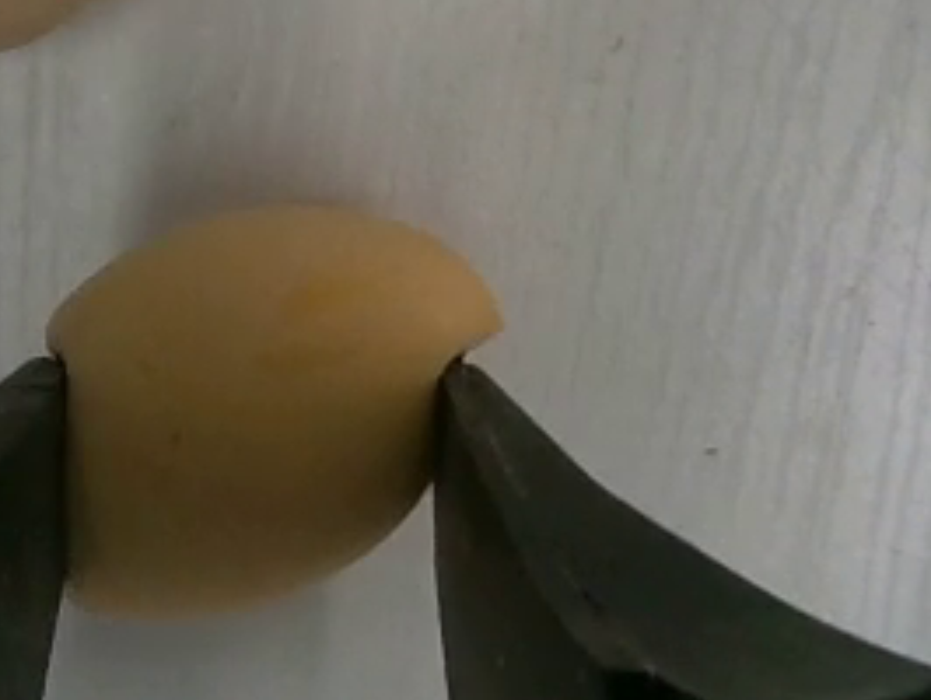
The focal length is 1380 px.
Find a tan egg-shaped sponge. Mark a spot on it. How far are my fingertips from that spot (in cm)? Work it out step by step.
Where the fingertips would meet: pixel (250, 394), depth ≈ 14.9 cm
Tan egg-shaped sponge: pixel (257, 358), depth ≈ 13.7 cm
Ahead = object depth - fingertip depth = 13.7 - 14.9 = -1.2 cm
Right of the fingertips ≈ 0.1 cm
Down from the fingertips ≈ -0.5 cm
Straight-line distance = √(ahead² + right² + down²) = √((-1.2)² + 0.1² + (-0.5)²) = 1.3 cm
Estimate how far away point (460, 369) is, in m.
0.142
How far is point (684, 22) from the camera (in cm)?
16.0
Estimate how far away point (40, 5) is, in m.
0.137
